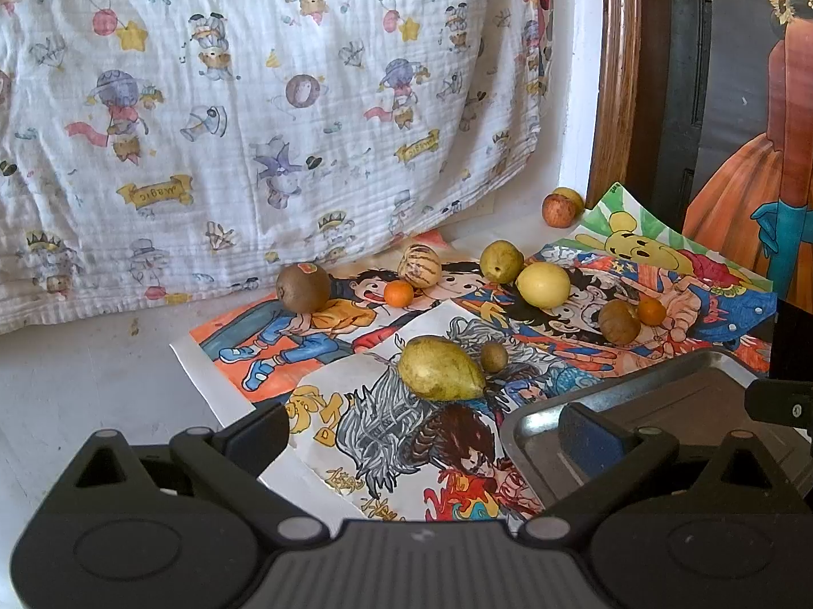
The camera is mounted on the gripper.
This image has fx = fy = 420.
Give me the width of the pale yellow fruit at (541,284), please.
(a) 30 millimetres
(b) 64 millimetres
b
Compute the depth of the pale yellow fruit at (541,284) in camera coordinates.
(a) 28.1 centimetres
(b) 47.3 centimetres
b
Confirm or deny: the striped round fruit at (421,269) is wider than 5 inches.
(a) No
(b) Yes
a
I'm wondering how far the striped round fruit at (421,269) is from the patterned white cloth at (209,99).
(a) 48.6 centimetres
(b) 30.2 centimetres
b
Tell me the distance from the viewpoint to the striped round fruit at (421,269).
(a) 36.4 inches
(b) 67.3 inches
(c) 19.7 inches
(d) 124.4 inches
c
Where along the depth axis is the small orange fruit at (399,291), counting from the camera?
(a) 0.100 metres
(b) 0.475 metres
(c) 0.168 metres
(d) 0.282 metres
b
